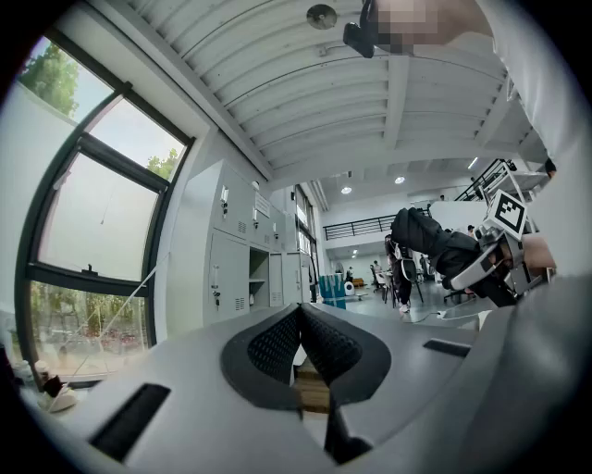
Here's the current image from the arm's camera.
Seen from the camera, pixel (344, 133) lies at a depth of 5.1 ft.
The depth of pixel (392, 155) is 5.2 ft.
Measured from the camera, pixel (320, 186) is 18.8 ft away.
